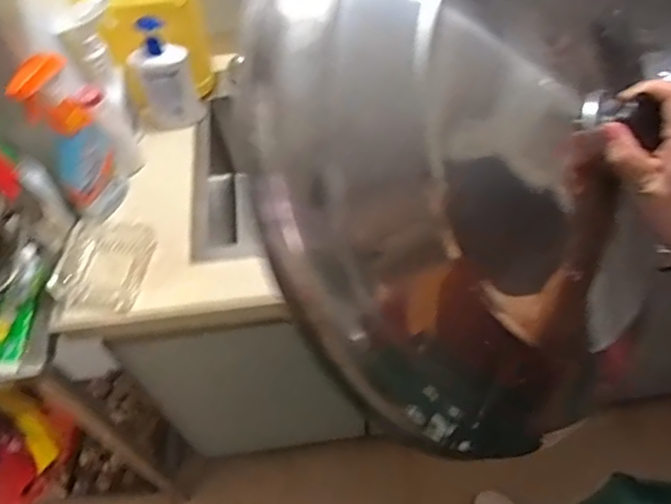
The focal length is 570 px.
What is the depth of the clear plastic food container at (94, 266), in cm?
85.4
